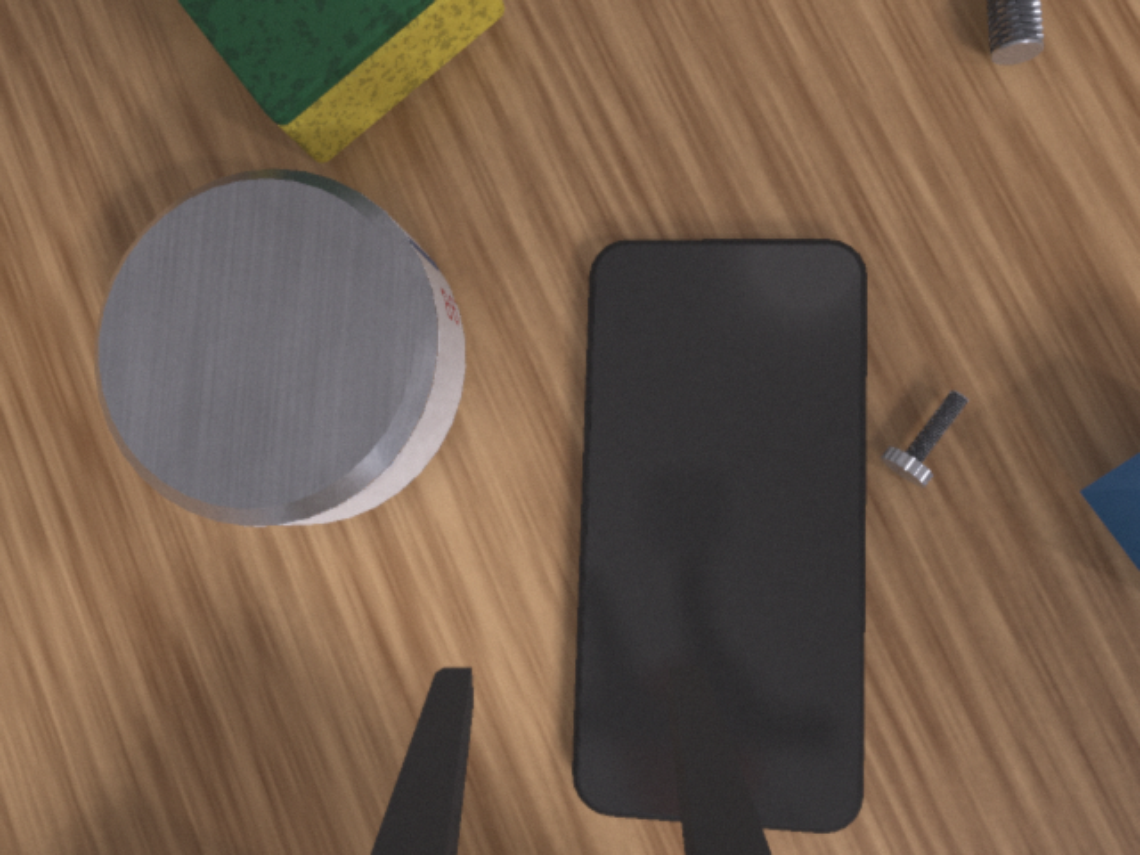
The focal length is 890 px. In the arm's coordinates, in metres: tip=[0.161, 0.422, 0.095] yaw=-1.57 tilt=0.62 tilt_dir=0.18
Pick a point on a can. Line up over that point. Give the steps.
Can: pixel (278, 351)
Going straight down, the gripper lands at: (617, 609)
Gap right in the picture ≈ -0.075 m
Gap up in the picture ≈ 0.060 m
Picture right, in the arm's axes = (cos(yaw), sin(yaw)) = (cos(-1.57), sin(-1.57)) = (0.001, -1.000)
Picture up, in the arm's axes = (-sin(yaw), cos(yaw)) = (1.000, 0.001)
Move = gap right × picture right + gap up × picture up = -0.075 × (0.001, -1.000) + 0.060 × (1.000, 0.001) = (0.060, 0.075) m
Target = tip + move = (0.161, 0.422) + (0.060, 0.075) = (0.221, 0.497) m
Distance to move = √(0.060² + 0.075²) = 0.096 m
Lined up already (within 0.02 m)? 0.096 ≥ 0.02, so no
